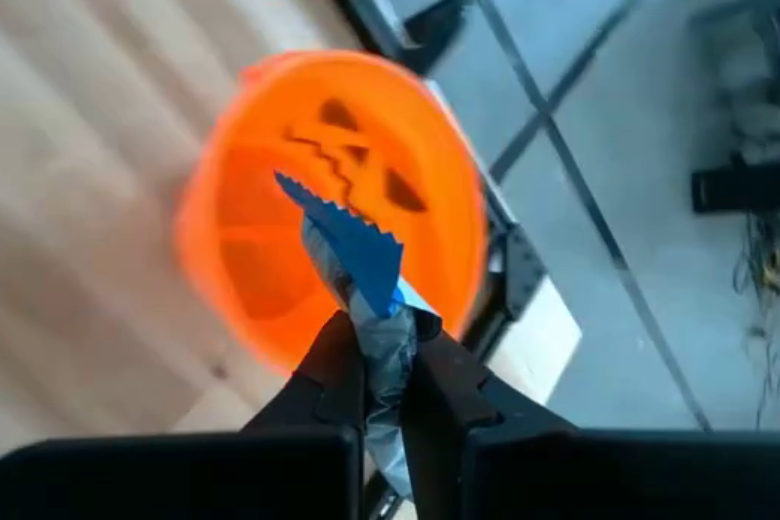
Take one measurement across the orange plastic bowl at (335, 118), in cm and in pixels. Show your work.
Real size ≈ 17.8 cm
Opposite edges: (173, 236), (475, 172)
Apparent size = sqrt((475 - 173)^2 + (236 - 172)^2) = 309 px
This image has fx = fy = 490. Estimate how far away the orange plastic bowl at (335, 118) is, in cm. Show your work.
Distance = focal length * real size / apparent size = 490 * 17.8 / 309 = 28.2 cm
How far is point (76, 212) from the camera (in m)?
0.258
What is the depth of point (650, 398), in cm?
257.8
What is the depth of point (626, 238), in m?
2.425
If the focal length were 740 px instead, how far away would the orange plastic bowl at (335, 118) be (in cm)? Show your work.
Distance = focal length * real size / apparent size = 740 * 17.8 / 309 = 42.6 cm
